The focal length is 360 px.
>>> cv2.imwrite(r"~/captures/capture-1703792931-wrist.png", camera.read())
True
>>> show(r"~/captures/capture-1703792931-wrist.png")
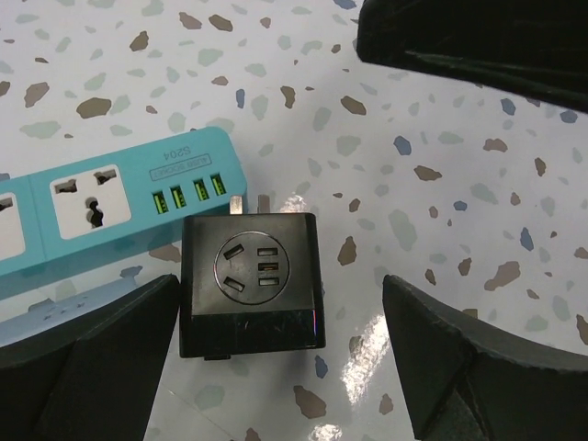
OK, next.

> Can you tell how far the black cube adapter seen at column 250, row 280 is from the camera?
14.4 cm
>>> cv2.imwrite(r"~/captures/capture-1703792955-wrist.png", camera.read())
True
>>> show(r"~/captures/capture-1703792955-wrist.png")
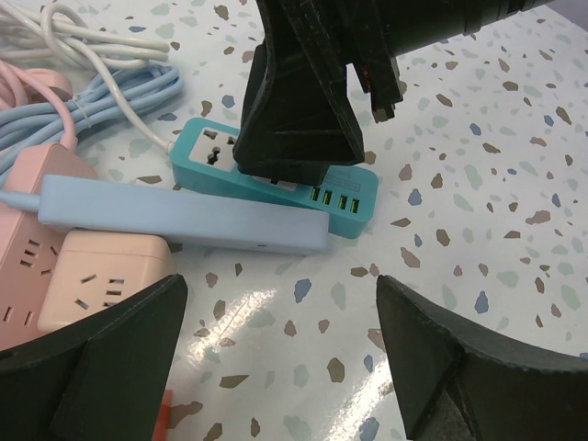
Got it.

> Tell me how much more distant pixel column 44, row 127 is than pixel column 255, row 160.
4.0 cm
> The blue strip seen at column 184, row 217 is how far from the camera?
21.2 cm
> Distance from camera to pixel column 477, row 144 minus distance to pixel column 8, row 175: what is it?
14.3 cm
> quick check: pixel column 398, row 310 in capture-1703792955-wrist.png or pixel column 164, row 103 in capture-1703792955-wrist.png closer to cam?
Pixel column 398, row 310 in capture-1703792955-wrist.png
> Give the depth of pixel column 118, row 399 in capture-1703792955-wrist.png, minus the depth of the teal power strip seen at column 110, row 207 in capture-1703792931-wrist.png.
-8.9 cm
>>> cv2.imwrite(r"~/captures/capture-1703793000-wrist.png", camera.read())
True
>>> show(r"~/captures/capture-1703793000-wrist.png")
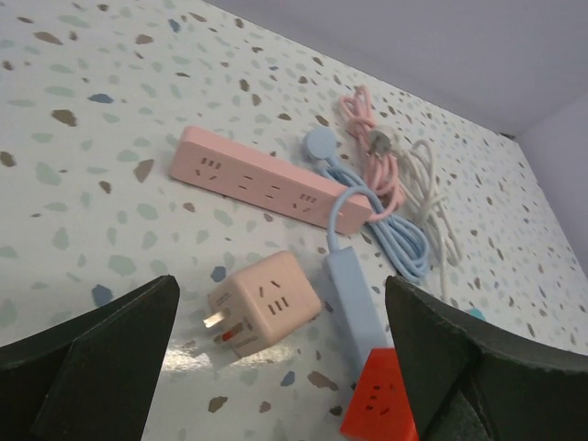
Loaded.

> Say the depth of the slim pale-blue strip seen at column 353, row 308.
30.7 cm
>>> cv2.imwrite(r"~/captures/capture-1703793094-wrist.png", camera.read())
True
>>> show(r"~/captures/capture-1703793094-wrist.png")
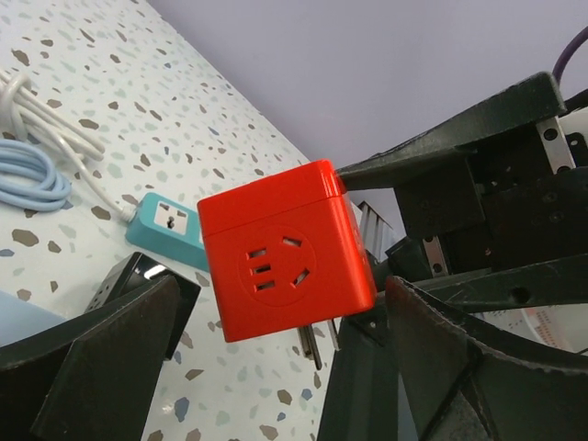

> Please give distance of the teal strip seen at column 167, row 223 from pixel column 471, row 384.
33.1 cm
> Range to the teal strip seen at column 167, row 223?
35.8 cm
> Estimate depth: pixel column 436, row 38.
66.5 cm
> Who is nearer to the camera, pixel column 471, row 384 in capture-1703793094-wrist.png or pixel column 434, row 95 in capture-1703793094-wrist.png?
Pixel column 471, row 384 in capture-1703793094-wrist.png
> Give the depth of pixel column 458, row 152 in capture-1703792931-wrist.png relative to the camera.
25.6 cm
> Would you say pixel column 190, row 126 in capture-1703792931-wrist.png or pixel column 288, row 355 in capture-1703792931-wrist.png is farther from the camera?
Pixel column 190, row 126 in capture-1703792931-wrist.png
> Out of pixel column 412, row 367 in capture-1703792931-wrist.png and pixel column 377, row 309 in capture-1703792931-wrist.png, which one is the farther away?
Pixel column 377, row 309 in capture-1703792931-wrist.png
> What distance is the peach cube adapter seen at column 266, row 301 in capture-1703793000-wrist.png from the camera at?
24.9 cm
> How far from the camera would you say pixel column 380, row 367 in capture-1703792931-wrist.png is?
19.9 cm
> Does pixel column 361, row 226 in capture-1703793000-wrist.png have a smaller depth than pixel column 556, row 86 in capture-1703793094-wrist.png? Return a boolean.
False
